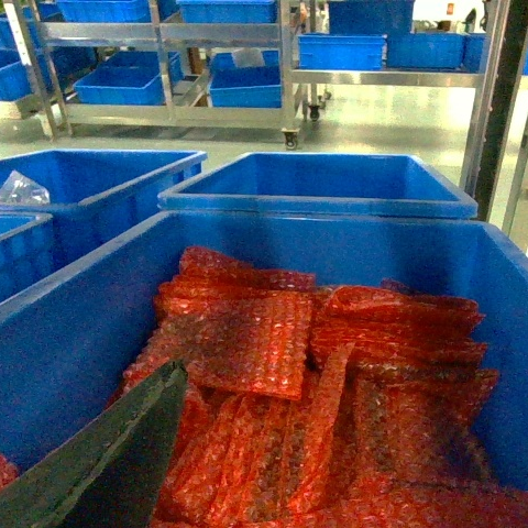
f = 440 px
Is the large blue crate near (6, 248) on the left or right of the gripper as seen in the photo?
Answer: left
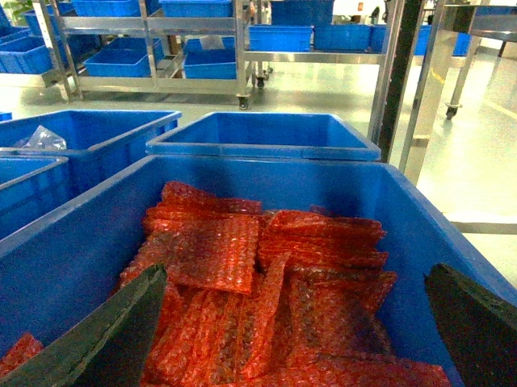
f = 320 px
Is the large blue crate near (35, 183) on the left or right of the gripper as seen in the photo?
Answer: left
